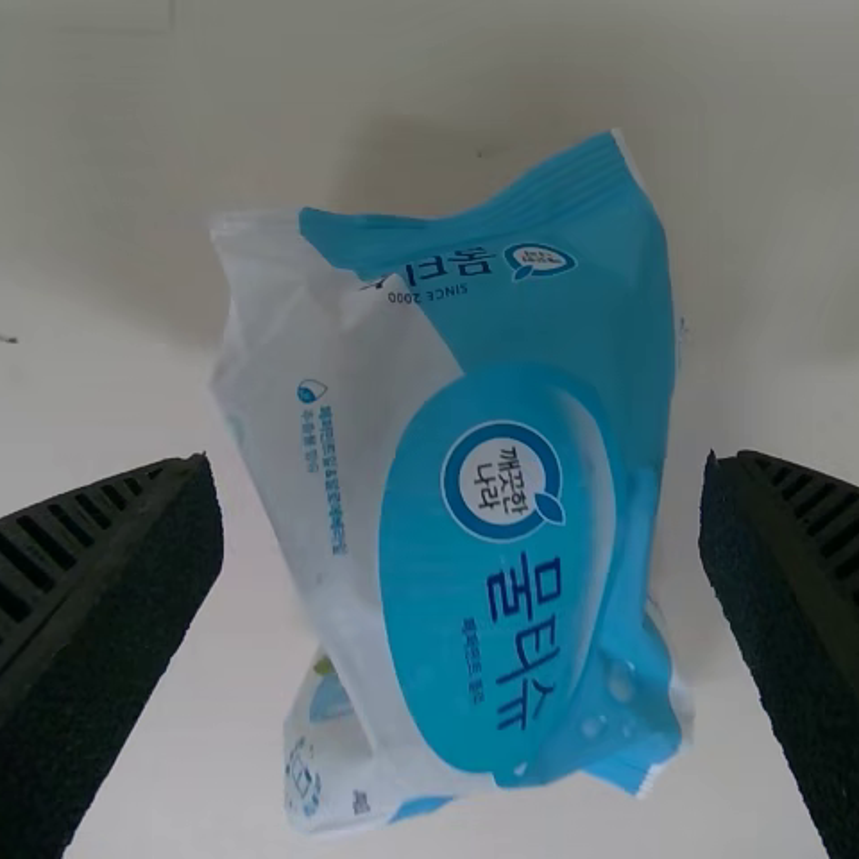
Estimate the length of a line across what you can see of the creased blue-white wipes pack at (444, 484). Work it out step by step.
Real size: about 6.7 cm
Endpoints: (265, 507), (663, 458)
Size in the image = sqrt((663 - 265)^2 + (507 - 458)^2) = 401 px
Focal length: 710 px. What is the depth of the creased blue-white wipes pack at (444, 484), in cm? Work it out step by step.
Depth = focal length * real size / size in the image = 710 * 6.7 / 401 = 11.9 cm
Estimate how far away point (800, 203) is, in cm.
16.3
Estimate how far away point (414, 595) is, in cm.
11.2
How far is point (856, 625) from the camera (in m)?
0.074
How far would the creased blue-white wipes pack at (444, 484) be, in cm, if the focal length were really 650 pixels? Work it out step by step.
Depth = focal length * real size / size in the image = 650 * 6.7 / 401 = 10.9 cm
